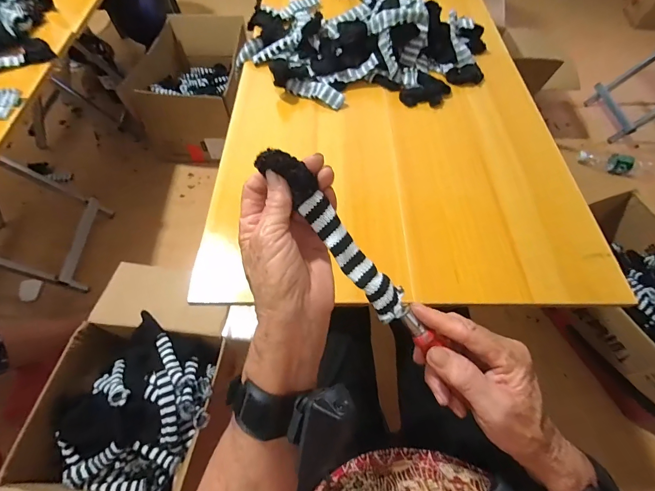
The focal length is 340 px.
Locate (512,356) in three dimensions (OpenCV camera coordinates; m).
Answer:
(0.143, 0.084, 0.266)

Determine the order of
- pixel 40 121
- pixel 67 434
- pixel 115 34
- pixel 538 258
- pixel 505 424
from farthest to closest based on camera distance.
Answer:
pixel 115 34 > pixel 40 121 > pixel 67 434 > pixel 538 258 > pixel 505 424

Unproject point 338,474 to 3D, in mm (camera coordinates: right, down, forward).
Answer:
(13, 252, 394)

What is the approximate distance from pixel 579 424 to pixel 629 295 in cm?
61.9

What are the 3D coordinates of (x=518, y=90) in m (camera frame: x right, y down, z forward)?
(0.394, -0.320, 0.678)

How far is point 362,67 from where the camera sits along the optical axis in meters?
0.67

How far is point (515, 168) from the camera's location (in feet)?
1.86

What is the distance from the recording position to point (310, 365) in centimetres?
27.1

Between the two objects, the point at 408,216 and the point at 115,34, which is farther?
the point at 115,34

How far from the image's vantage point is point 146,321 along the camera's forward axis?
0.69 meters

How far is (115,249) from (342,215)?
2.914 ft

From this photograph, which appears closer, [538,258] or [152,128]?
[538,258]

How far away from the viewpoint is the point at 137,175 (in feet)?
4.12

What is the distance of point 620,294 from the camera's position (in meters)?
0.46

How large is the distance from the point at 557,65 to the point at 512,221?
81.2cm

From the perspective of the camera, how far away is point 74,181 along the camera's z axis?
1.26 m

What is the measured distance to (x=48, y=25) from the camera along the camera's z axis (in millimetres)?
840

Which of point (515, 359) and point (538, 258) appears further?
point (538, 258)

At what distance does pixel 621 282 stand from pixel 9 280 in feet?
4.68

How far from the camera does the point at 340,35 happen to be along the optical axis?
67.6 cm

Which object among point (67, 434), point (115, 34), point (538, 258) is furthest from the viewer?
point (115, 34)

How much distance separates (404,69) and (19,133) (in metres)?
1.51

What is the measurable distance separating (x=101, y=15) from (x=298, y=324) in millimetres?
2133
